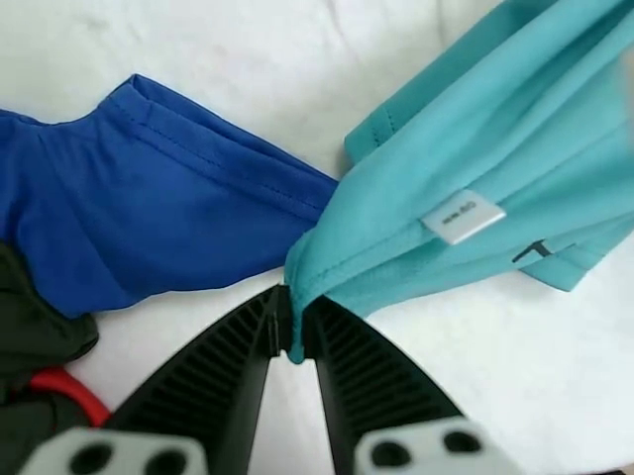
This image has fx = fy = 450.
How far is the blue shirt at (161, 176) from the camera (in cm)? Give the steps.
Actual size ~ 8.9 cm
Opposite edges: (140, 75), (185, 290)
Apparent size = sqrt((185 - 140)**2 + (290 - 75)**2) = 220 px
Depth = focal length * actual size / apparent size = 450 * 8.9 / 220 = 18.2 cm
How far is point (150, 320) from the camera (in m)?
0.212
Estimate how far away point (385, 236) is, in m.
0.130
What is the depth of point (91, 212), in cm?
18.3
